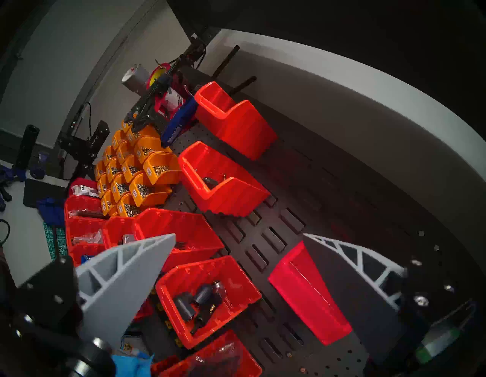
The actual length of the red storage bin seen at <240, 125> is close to 6.8 in.
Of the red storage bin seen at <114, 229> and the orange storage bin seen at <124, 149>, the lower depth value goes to the red storage bin.
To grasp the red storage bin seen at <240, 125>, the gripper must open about 3.0 in.
